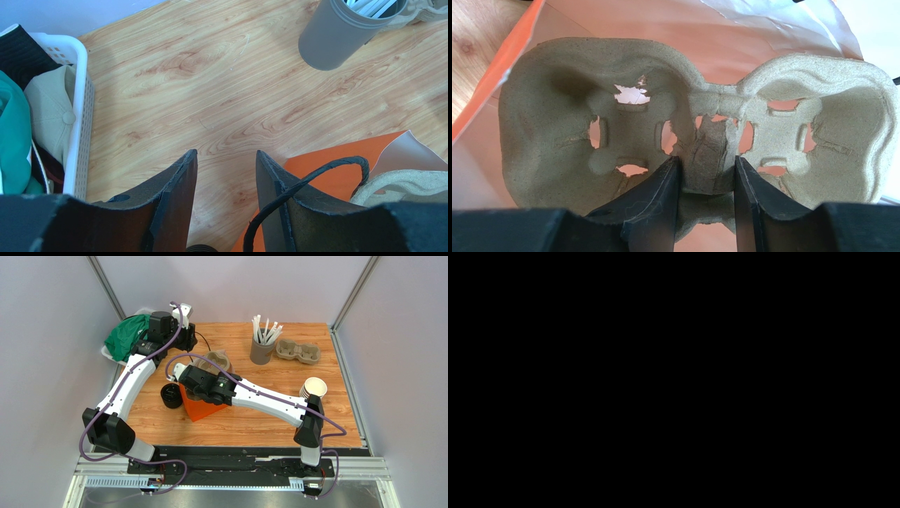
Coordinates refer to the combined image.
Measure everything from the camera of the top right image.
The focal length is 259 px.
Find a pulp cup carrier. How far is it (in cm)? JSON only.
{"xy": [572, 108], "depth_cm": 14.2}
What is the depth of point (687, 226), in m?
0.130
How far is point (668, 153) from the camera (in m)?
0.161
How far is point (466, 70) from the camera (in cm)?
24.4
